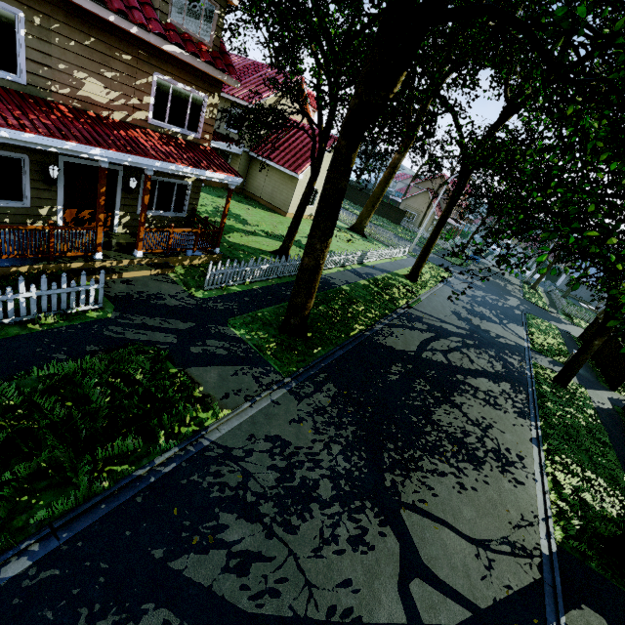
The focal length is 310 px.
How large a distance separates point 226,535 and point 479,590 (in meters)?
4.68

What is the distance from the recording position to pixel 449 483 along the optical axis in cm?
757

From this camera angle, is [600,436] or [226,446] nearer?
[226,446]

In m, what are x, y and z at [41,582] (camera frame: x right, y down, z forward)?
(-3.29, 3.28, 3.80)

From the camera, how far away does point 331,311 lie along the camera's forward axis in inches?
524

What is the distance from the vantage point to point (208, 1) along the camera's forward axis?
31.0ft

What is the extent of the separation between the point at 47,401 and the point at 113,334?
2.28 meters

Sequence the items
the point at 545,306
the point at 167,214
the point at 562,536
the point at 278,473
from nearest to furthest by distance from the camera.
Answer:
the point at 278,473 → the point at 562,536 → the point at 167,214 → the point at 545,306

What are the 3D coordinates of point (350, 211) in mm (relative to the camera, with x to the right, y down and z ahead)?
(5316, -14292, 44188)

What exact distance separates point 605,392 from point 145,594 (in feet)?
75.3

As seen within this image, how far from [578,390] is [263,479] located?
17.8 meters

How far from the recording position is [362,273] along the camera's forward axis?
19578mm

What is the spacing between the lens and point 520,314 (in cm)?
2716

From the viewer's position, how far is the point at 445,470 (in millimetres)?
7906

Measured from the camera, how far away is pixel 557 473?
9344 millimetres

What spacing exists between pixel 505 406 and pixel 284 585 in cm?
1068

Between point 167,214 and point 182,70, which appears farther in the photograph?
point 167,214

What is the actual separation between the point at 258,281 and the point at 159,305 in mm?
4549

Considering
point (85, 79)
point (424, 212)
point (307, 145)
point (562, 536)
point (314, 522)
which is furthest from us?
point (424, 212)

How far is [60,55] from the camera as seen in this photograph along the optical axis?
762 cm

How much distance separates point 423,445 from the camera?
836cm

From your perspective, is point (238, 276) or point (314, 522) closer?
point (314, 522)

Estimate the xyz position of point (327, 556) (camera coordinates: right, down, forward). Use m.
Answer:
(0.25, 4.05, 5.20)
